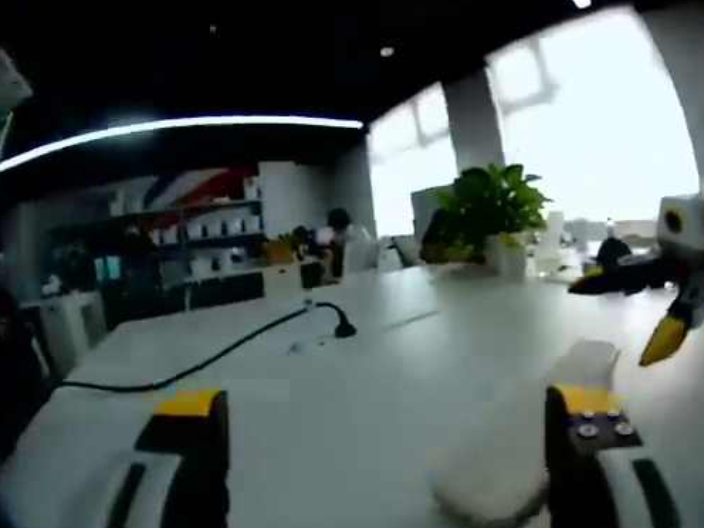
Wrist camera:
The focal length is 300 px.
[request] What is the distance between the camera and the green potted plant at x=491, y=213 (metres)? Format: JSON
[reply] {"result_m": 0.87}
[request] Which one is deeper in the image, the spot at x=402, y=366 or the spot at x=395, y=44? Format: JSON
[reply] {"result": "spot at x=395, y=44"}
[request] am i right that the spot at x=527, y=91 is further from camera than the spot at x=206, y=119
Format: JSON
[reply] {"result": false}
